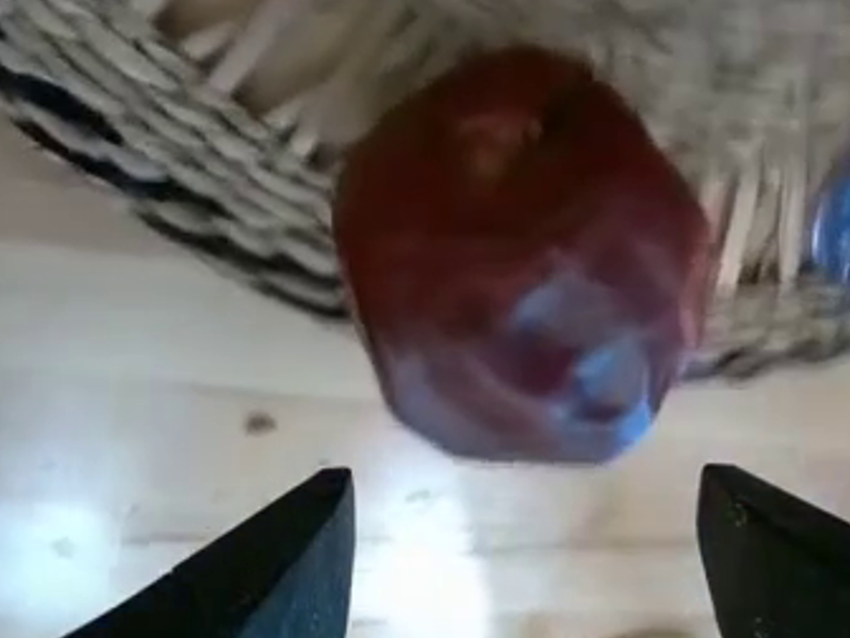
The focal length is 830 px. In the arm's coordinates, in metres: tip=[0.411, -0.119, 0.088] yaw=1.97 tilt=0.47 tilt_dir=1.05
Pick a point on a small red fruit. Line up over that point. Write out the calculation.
Small red fruit: at (524, 259)
Spot straight below the gripper: (492, 397)
Error right in the image ≈ 0.006 m
Error up in the image ≈ 0.020 m
Image right, in the arm's axes = (cos(yaw), sin(yaw)) = (cos(1.97), sin(1.97)) = (-0.389, 0.921)
Image up, in the arm's axes = (-sin(yaw), cos(yaw)) = (-0.921, -0.389)
Move = error right × image right + error up × image up = 0.006 × (-0.389, 0.921) + 0.020 × (-0.921, -0.389) = (-0.021, -0.002) m
Target = tip + move = (0.411, -0.119) + (-0.021, -0.002) = (0.390, -0.121) m
Length of the move = √((-0.021)² + (-0.002)²) = 0.021 m
Already lined up (within 0.02 m)? 0.021 ≥ 0.02, so no
